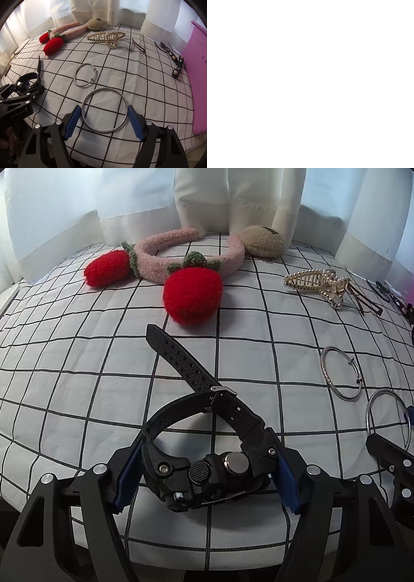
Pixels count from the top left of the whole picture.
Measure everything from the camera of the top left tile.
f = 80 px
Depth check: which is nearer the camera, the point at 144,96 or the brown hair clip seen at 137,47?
The point at 144,96, it seems.

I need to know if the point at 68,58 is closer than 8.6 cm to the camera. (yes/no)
No

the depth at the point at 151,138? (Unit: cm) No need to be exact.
Depth: 5 cm.

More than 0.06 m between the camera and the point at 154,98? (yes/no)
Yes

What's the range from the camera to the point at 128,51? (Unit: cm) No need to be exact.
About 18 cm from the camera.

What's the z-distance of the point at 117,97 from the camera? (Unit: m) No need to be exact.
Estimated at 0.13 m.

